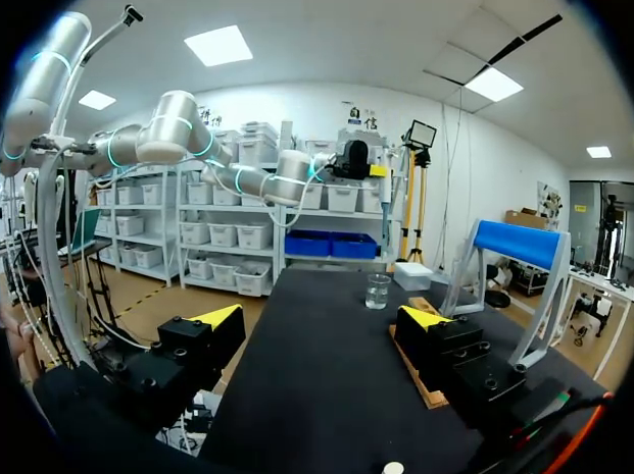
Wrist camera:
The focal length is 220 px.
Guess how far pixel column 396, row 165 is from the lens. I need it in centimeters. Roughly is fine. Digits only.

191

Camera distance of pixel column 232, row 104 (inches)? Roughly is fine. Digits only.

91

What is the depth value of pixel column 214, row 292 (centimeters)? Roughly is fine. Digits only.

218

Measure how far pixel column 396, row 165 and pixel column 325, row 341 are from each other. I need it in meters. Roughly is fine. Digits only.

1.91

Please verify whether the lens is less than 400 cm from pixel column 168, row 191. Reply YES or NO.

YES

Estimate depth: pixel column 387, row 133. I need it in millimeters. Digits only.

2328

